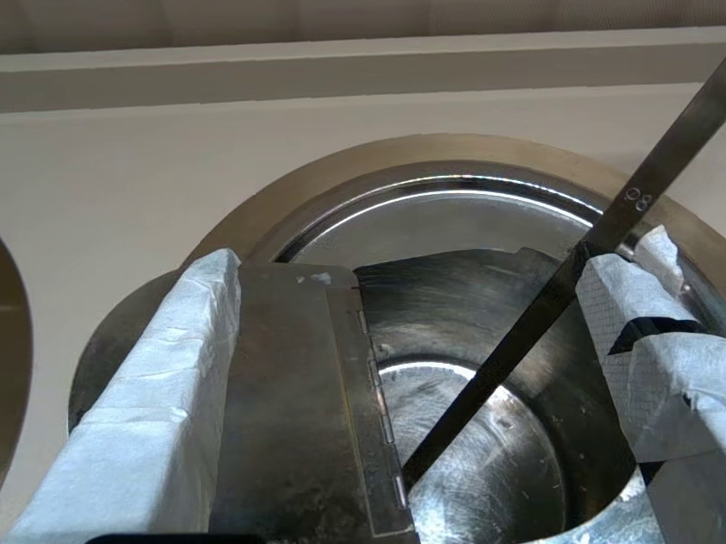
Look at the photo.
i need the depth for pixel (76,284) I'd say 25.4 cm.
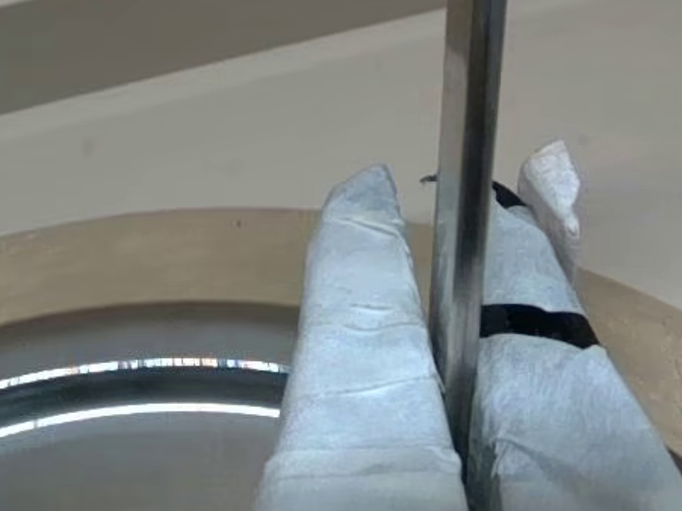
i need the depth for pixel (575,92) I'd say 20.7 cm.
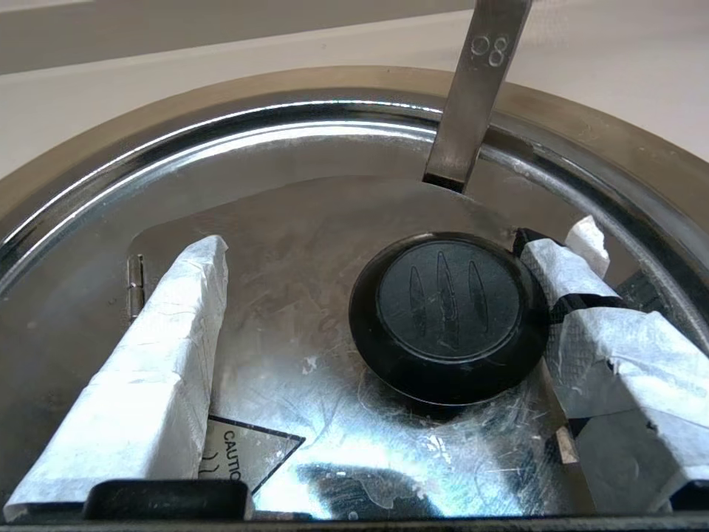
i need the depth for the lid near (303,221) I'd say 15.6 cm.
